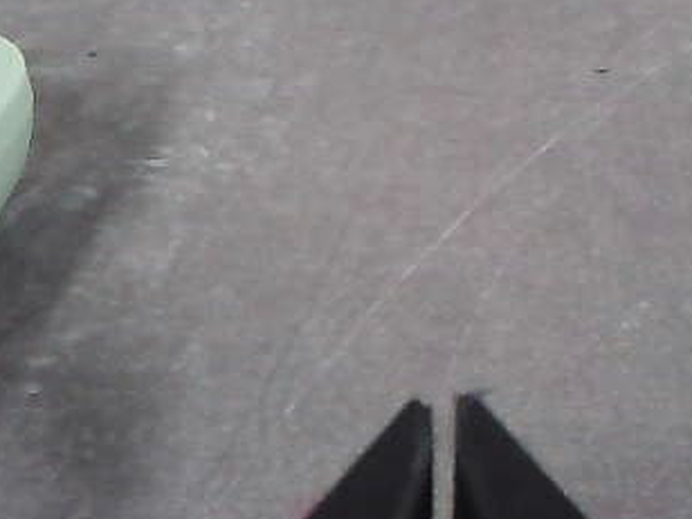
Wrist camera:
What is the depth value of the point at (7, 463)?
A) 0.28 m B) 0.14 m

A

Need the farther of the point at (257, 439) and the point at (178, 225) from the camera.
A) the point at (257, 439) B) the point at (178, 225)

B

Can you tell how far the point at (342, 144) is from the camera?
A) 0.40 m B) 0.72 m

A

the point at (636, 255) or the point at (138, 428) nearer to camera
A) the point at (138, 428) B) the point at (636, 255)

A

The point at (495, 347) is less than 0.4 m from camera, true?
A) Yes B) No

A

